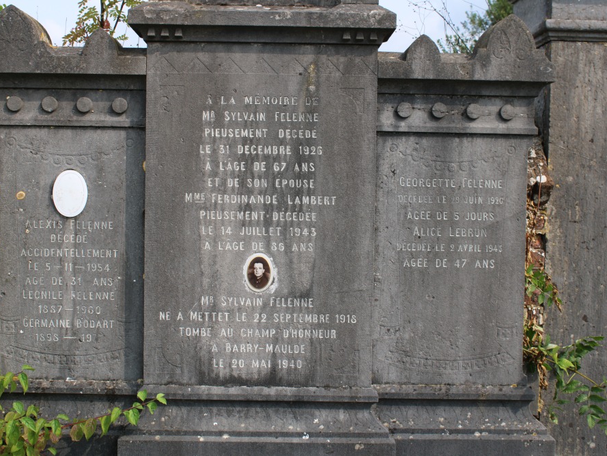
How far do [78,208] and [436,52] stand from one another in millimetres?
2763

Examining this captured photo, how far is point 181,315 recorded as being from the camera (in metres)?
4.10

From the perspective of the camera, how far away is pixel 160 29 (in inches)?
159

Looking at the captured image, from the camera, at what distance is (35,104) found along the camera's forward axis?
4264 mm

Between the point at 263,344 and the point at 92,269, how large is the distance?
1.34 meters

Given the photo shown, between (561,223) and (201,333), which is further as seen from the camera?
(561,223)

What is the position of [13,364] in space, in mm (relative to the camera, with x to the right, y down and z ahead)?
(-2071, 977, 4257)

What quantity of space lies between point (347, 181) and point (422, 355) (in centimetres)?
137

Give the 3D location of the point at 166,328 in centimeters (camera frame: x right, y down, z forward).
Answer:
(-94, 69, 409)

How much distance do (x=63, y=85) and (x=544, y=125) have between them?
12.4ft

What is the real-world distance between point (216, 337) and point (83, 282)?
1.05m

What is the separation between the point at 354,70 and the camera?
411cm

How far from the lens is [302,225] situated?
4098 millimetres

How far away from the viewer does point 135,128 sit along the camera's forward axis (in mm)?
4249

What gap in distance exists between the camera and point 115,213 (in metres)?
4.25

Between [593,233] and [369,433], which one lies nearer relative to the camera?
[369,433]

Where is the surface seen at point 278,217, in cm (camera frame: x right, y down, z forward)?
(-17, -7, 410)

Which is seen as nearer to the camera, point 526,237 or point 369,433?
point 369,433

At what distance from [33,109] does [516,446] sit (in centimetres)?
413

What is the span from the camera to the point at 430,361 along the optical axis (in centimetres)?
434

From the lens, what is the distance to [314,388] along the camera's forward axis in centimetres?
408
